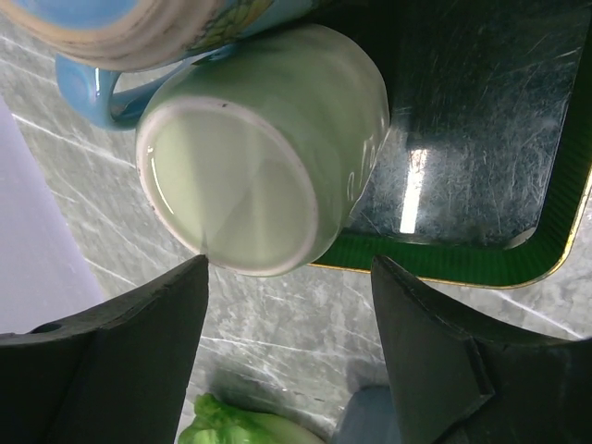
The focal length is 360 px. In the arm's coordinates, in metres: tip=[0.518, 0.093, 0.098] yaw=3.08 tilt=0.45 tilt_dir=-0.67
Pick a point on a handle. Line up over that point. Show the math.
Handle: pixel (87, 87)
Where the gripper would land: (289, 265)
Offset right in the image ≈ -0.058 m
Offset up in the image ≈ 0.071 m
Image right, in the arm's axes = (cos(yaw), sin(yaw)) = (cos(3.08), sin(3.08)) = (-0.998, 0.062)
Image up, in the arm's axes = (-sin(yaw), cos(yaw)) = (-0.062, -0.998)
Move = offset right × image right + offset up × image up = -0.058 × (-0.998, 0.062) + 0.071 × (-0.062, -0.998) = (0.053, -0.074) m
Goal = tip + move = (0.518, 0.093) + (0.053, -0.074) = (0.571, 0.019) m
Distance to move = √(0.053² + (-0.074)²) = 0.091 m
Lined up before moving (within 0.02 m)? 0.091 ≥ 0.02, so no
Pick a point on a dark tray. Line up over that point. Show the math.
Dark tray: pixel (474, 199)
Where the gripper would land: (289, 265)
Offset right in the image ≈ 0.069 m
Offset up in the image ≈ 0.000 m
Image right, in the arm's axes = (cos(yaw), sin(yaw)) = (cos(3.08), sin(3.08)) = (-0.998, 0.062)
Image up, in the arm's axes = (-sin(yaw), cos(yaw)) = (-0.062, -0.998)
Move = offset right × image right + offset up × image up = 0.069 × (-0.998, 0.062) + 0.000 × (-0.062, -0.998) = (-0.069, 0.004) m
Goal = tip + move = (0.518, 0.093) + (-0.069, 0.004) = (0.449, 0.097) m
Distance to move = √((-0.069)² + 0.004²) = 0.069 m
Lined up before moving (within 0.02 m)? 0.069 ≥ 0.02, so no
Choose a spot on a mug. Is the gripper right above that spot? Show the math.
Mug: pixel (260, 141)
Where the gripper would land: (289, 265)
Offset right in the image ≈ -0.001 m
Offset up in the image ≈ 0.060 m
Image right, in the arm's axes = (cos(yaw), sin(yaw)) = (cos(3.08), sin(3.08)) = (-0.998, 0.062)
Image up, in the arm's axes = (-sin(yaw), cos(yaw)) = (-0.062, -0.998)
Move = offset right × image right + offset up × image up = -0.001 × (-0.998, 0.062) + 0.060 × (-0.062, -0.998) = (-0.003, -0.060) m
Goal = tip + move = (0.518, 0.093) + (-0.003, -0.060) = (0.515, 0.033) m
Distance to move = √((-0.003)² + (-0.060)²) = 0.060 m
Lined up (within 0.02 m)? 0.060 ≥ 0.02, so no
